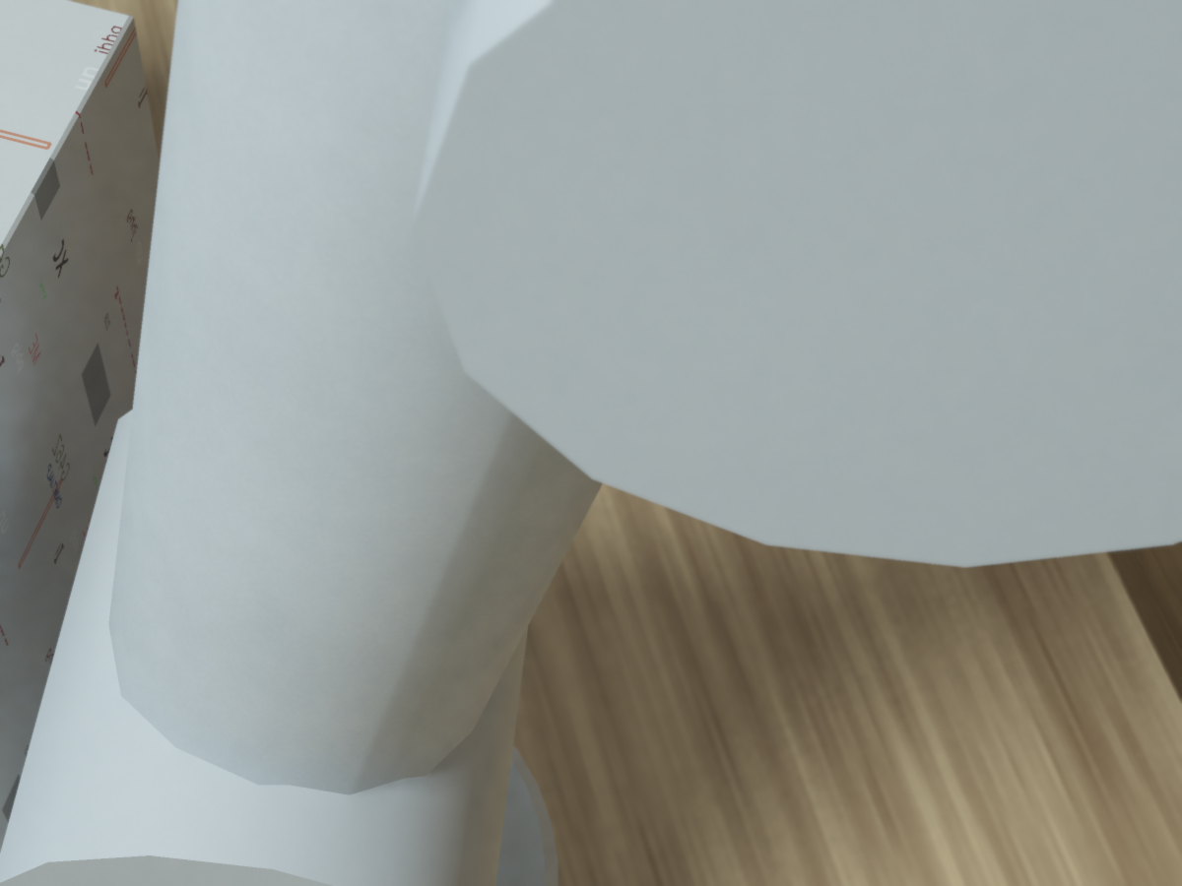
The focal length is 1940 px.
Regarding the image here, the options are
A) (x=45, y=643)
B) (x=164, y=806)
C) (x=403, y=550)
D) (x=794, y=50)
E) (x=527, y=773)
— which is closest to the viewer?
(x=794, y=50)

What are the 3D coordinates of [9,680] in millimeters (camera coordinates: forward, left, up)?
(499, 149, -61)

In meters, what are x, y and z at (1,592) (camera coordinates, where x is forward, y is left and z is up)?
(0.477, 0.145, -0.037)

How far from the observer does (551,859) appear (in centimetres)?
54.3

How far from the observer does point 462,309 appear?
7.69 inches

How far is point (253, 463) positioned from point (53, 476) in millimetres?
223

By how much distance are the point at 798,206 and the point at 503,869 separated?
15.34 inches

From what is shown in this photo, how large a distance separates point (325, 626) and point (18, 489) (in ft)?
0.588

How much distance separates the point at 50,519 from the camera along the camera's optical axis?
49.8 centimetres

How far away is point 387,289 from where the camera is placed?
0.241 meters

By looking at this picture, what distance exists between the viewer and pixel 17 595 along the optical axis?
1.601 ft

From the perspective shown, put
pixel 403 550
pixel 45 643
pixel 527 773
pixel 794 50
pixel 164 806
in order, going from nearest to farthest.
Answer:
pixel 794 50
pixel 403 550
pixel 164 806
pixel 45 643
pixel 527 773

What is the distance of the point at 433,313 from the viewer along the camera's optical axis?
244 mm

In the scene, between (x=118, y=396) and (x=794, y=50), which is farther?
(x=118, y=396)

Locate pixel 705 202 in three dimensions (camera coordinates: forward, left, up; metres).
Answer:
(0.178, -0.011, 0.022)

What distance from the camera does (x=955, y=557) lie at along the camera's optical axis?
227mm

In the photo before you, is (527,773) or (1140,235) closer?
(1140,235)

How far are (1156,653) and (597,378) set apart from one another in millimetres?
471

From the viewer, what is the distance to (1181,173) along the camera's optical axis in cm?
16.9

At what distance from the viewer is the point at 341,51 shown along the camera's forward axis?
0.212 metres

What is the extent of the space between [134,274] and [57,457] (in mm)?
55

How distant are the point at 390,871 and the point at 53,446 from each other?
165 mm
